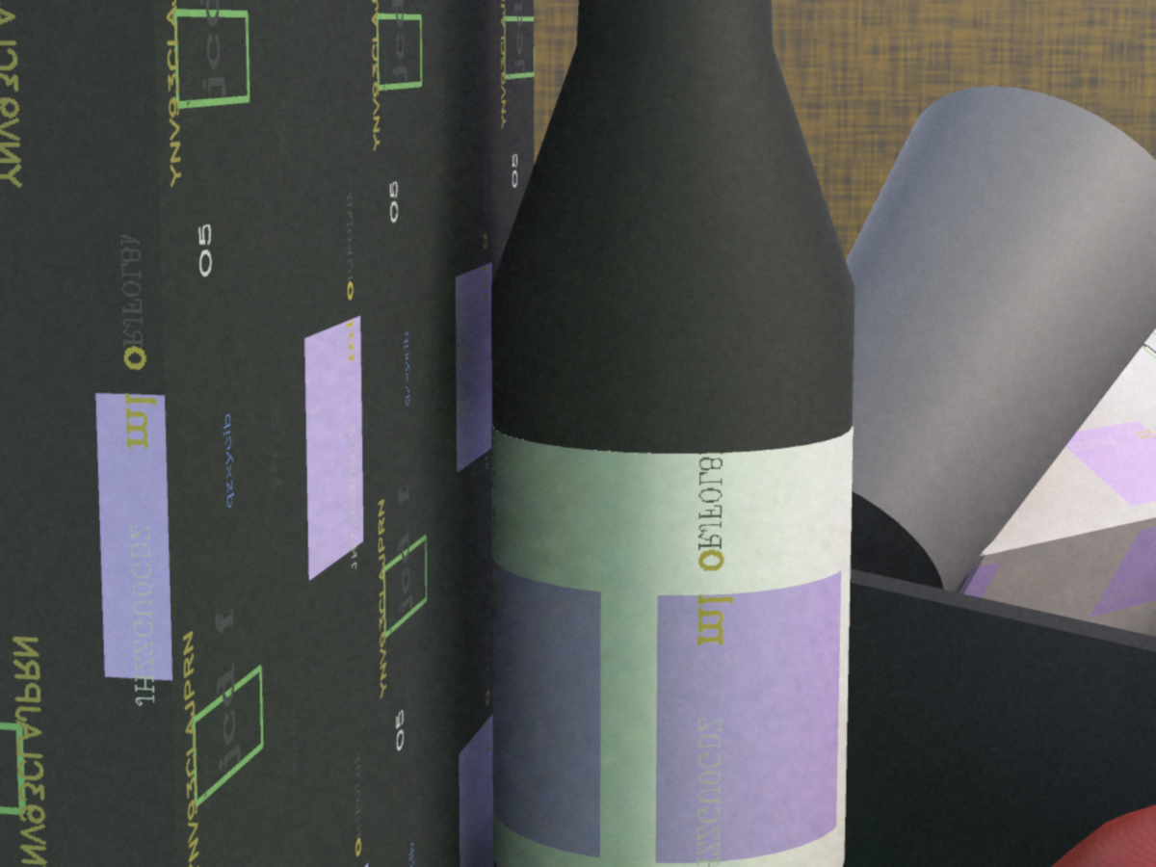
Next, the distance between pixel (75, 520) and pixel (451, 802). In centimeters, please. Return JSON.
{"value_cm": 14.8}
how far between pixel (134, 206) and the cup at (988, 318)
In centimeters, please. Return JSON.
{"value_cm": 30.4}
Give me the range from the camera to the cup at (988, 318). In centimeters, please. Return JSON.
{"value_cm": 53.7}
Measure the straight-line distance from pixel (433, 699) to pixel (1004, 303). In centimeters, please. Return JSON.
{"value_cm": 20.0}
